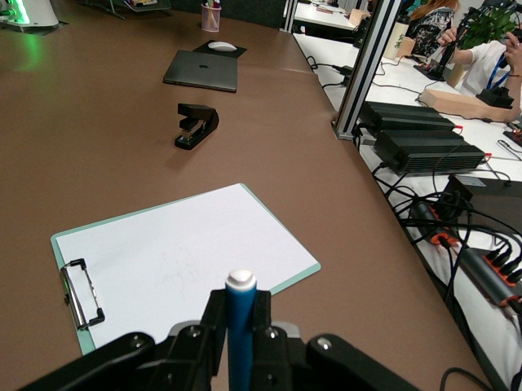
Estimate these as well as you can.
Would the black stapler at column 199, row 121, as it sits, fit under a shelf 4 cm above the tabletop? nope
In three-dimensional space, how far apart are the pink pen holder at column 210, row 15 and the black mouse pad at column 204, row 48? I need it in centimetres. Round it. 31
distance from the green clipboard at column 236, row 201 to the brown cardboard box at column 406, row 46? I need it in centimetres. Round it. 170
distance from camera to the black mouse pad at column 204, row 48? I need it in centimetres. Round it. 122
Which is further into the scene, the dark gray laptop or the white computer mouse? white computer mouse
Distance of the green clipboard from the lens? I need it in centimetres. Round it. 54
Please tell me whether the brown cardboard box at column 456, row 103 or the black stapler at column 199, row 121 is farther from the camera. brown cardboard box
